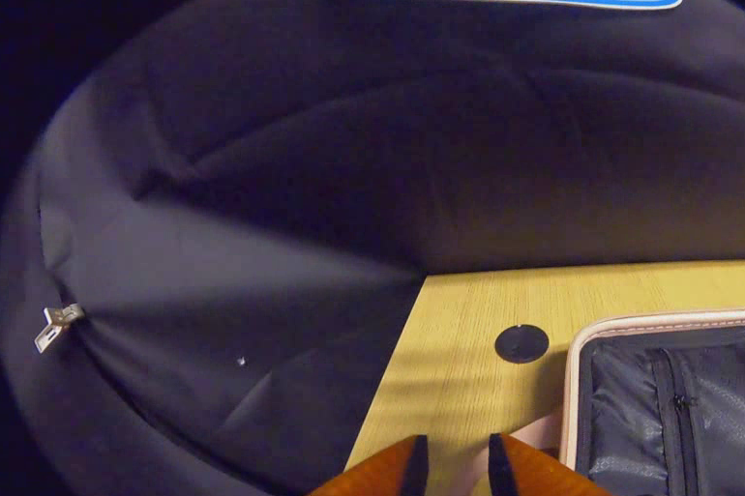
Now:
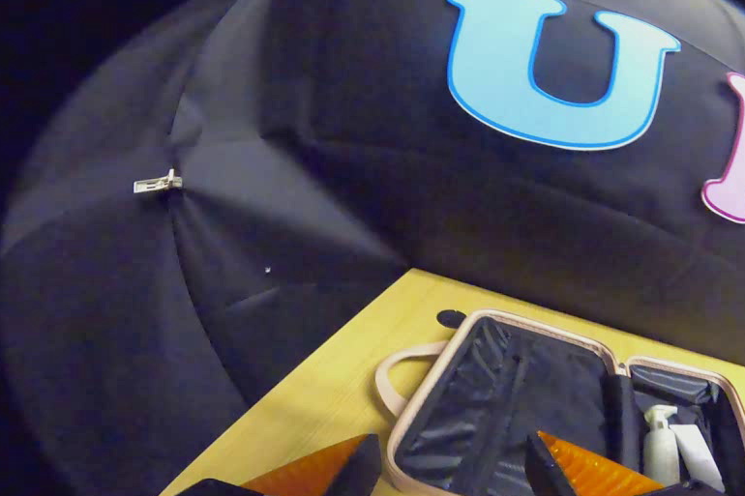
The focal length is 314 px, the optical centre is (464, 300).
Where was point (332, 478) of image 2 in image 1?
on the gripper
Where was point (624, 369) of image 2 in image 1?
out of view
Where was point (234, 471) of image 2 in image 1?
out of view
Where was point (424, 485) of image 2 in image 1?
out of view
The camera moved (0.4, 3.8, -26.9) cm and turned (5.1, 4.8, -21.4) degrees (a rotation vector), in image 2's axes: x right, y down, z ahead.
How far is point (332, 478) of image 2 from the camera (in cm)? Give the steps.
Same point in image 1: it moves with the camera, so can't triangulate
Depth ≈ 9.4 cm
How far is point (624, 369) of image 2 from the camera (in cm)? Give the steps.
Same point in image 1: out of view, so can't triangulate
Depth ≈ 39.9 cm
